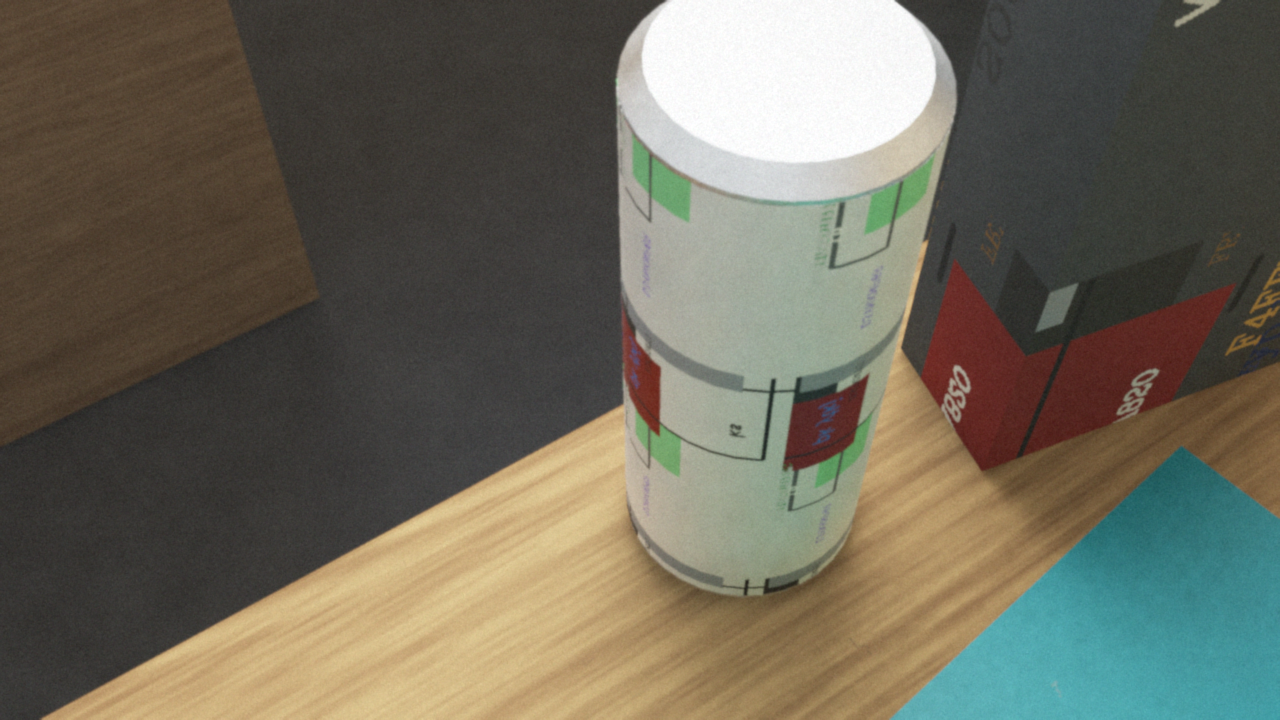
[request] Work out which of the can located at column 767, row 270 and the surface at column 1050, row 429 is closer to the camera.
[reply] the can located at column 767, row 270
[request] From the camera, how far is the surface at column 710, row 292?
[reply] 0.213 metres
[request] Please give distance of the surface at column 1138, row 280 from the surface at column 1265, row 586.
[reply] 0.081 metres
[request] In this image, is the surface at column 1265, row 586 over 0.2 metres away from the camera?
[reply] yes
